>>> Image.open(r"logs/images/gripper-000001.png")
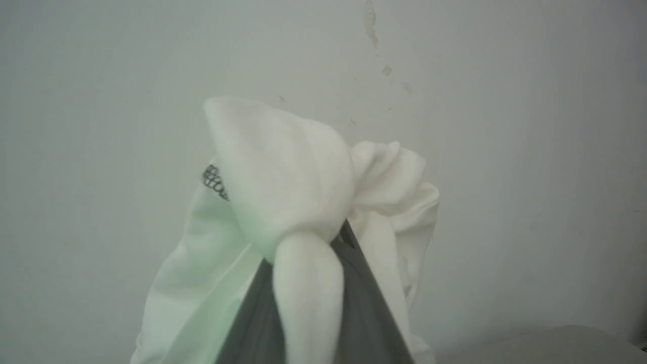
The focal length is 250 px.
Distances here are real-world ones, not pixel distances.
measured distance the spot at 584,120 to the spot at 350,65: 50 cm
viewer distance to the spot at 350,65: 40 cm
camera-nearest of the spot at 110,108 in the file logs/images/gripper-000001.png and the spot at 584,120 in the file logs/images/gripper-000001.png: the spot at 110,108 in the file logs/images/gripper-000001.png
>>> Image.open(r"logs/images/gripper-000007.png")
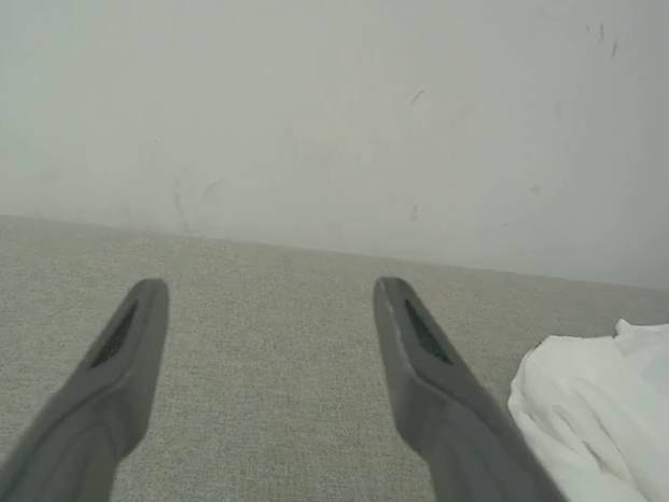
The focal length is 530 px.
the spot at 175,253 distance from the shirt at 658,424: 32 cm
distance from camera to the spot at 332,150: 56 cm
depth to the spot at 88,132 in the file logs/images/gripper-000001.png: 36 cm
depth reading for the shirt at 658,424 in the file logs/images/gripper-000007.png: 23 cm
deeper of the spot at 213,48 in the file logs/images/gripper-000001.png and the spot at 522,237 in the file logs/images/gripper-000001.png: the spot at 522,237 in the file logs/images/gripper-000001.png
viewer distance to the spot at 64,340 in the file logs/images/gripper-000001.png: 42 cm
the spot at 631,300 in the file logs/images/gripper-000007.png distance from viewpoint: 48 cm
